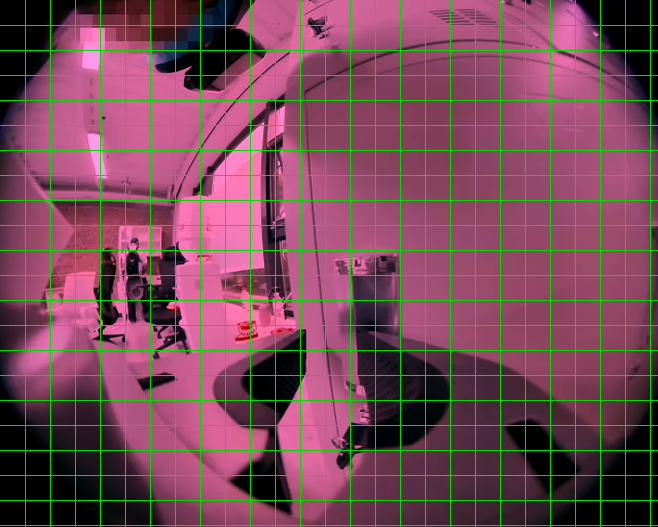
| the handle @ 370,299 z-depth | 0.091 m |
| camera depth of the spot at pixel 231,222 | 1.604 m |
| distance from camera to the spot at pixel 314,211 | 0.110 m |
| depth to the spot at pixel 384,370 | 0.074 m |
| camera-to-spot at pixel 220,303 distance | 0.898 m |
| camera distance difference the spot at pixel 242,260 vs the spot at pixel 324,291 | 1.395 m |
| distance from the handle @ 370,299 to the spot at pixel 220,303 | 1.156 m |
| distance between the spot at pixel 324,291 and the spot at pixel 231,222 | 1.942 m |
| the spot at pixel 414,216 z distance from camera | 0.077 m |
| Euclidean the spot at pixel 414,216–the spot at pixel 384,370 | 0.087 m |
